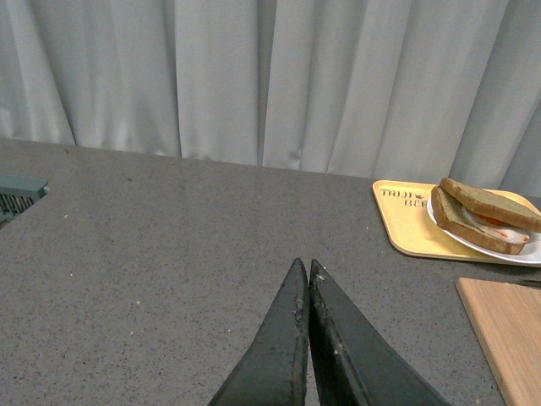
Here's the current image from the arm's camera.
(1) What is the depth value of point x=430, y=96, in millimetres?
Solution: 619 millimetres
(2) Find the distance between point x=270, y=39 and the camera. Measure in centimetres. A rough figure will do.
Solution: 61 centimetres
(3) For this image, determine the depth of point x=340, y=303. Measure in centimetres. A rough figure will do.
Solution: 8 centimetres
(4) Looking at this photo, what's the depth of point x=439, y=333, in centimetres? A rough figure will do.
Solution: 40 centimetres
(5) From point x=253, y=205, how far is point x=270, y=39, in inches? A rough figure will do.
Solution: 12 inches
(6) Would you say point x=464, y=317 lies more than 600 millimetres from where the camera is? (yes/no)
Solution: No
